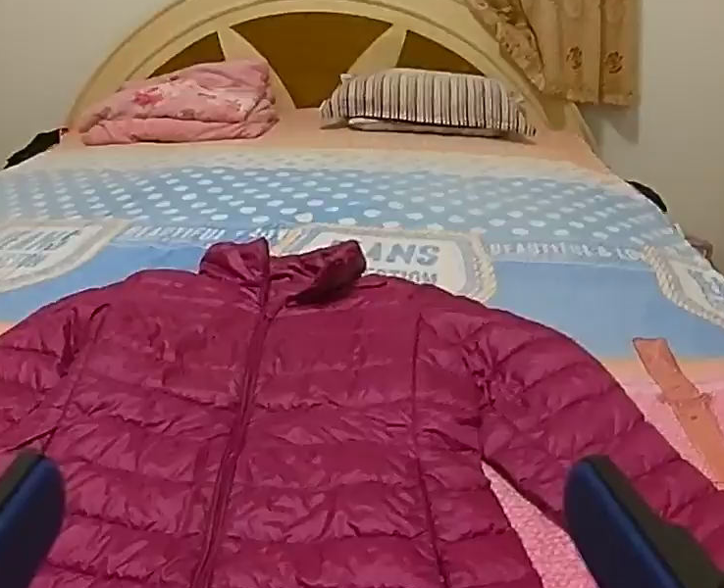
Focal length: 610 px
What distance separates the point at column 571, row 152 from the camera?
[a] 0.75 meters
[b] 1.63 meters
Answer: b
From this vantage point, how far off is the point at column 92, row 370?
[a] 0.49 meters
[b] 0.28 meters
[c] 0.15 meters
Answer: a
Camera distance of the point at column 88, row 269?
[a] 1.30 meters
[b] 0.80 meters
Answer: b
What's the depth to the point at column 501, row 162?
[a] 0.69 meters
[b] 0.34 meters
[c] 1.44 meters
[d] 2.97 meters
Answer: c
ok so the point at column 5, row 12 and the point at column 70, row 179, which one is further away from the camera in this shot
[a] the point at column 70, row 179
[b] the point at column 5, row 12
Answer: b
